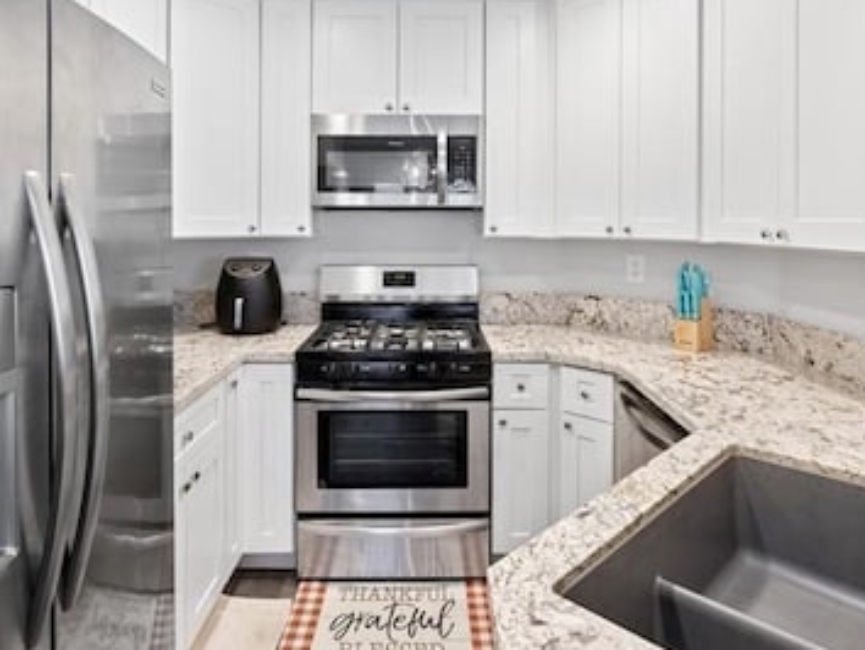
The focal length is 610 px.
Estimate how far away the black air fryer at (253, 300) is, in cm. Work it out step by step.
Edge pixels: (248, 256), (248, 335)
True span: about 35.0 cm
Apparent span = 335 - 256 = 79 px
Depth = focal length * true span / apparent span = 610 * 35.0 / 79 = 270.3 cm
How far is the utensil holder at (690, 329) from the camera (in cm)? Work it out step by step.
Edge pixels: (705, 299), (705, 353)
True span: about 21.2 cm
Apparent span = 353 - 299 = 54 px
Depth = focal length * true span / apparent span = 610 * 21.2 / 54 = 239.5 cm
